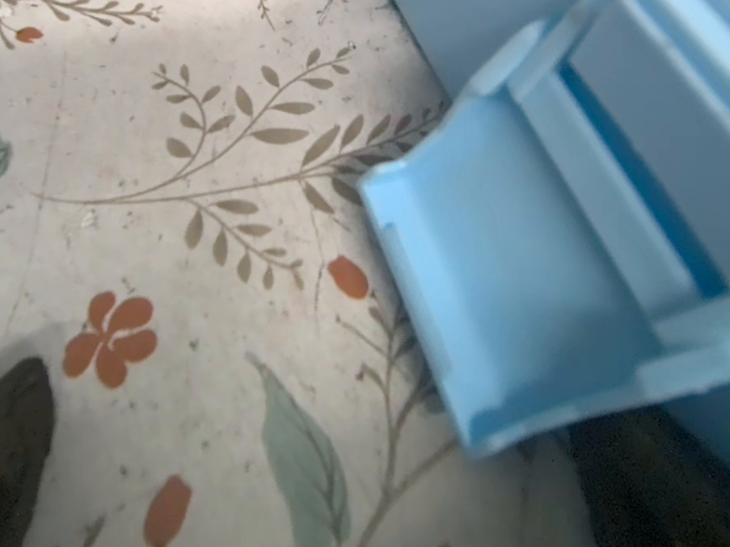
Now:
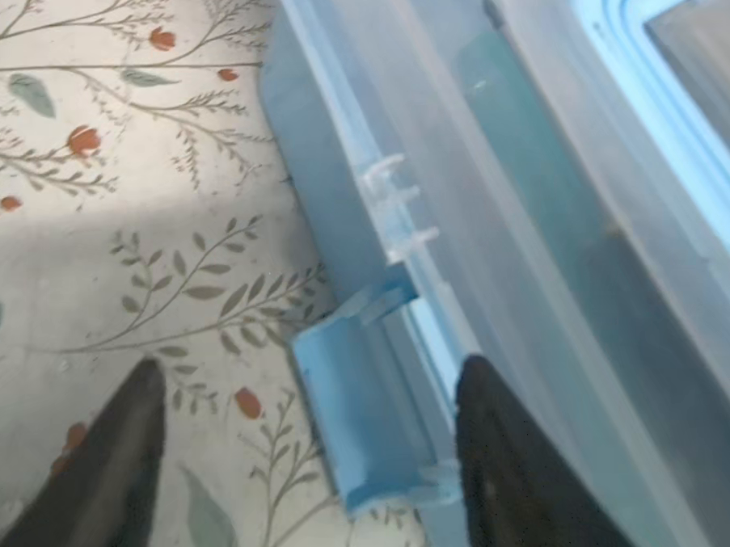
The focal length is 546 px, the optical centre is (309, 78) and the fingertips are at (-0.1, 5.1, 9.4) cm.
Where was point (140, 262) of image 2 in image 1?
[191, 100]
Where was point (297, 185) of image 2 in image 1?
[403, 7]
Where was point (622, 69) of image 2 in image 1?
out of view
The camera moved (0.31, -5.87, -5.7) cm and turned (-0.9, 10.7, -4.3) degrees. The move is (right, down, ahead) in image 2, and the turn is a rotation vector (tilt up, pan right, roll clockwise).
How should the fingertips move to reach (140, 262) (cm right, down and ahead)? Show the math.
Match in image 1: (191, 100)
Lens distortion: small
With the camera's turn undone = (191, 100) rotated by (0.9, -10.7, 4.3) degrees = (77, 79)
Shift in y = 79 - 262 = -183 px
Pixels from centre = 79 - 78 = 1 px
Depth = (focal length × move down - pixels from centre × move ahead) / shift = (546 × (-5.87) - 1 × (-5.7)) / (-183) = (-3205.02 - (-5.7)) / (-183) = -3199.32 / (-183) = 17.5 cm
Right of the camera ≈ -5.4 cm
Down from the camera ≈ 5.5 cm
Offset = (right, down, depth) - fingertips = (-5.4, 5.5, 17.5) - (-0.1, 5.1, 9.4) = (-5.3, 0.4, 8.1) cm
If I closed now, would that point be between the fingertips? no
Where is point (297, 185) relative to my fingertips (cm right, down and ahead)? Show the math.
Match in image 1: (403, 7)
Lens distortion: small
With the camera's turn undone = (403, 7) rotated by (0.9, -10.7, 4.3) degrees = (306, 3)
Shift in y = 3 - 185 = -182 px
Pixels from centre = 3 - 78 = -75 px
Depth = (focal length × move down - pixels from centre × move ahead) / shift = (546 × (-5.87) - (-75) × (-5.7)) / (-182) = (-3205.02 - 427.5) / (-182) = -3632.52 / (-182) = 20.0 cm
Right of the camera ≈ -0.4 cm
Down from the camera ≈ 3.7 cm
Offset = (right, down, depth) - fingertips = (-0.4, 3.7, 20.0) - (-0.1, 5.1, 9.4) = (-0.3, -1.4, 10.6) cm
If I closed now, would that point be between the fingertips? no
